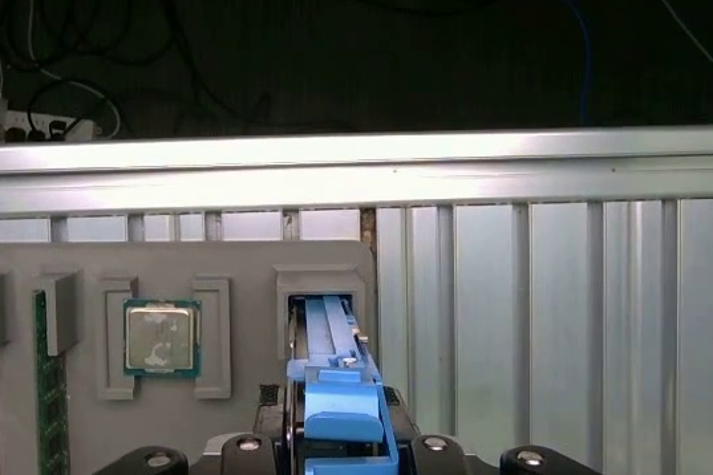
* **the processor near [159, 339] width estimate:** 36 mm
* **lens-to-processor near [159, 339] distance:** 252 mm
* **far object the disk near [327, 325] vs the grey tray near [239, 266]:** The grey tray
